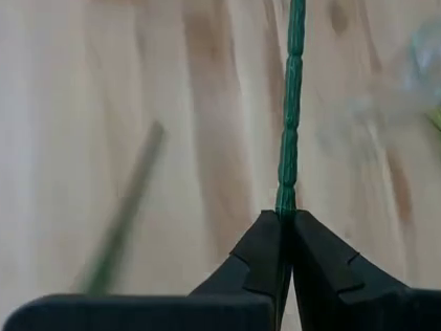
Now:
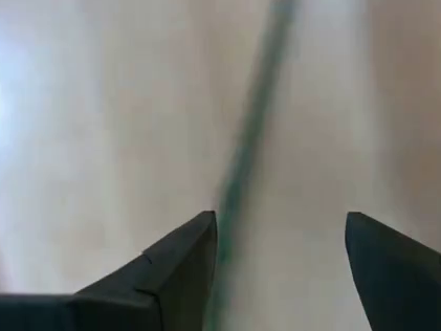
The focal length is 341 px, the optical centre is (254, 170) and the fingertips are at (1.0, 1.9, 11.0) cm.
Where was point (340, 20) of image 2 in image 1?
[188, 153]
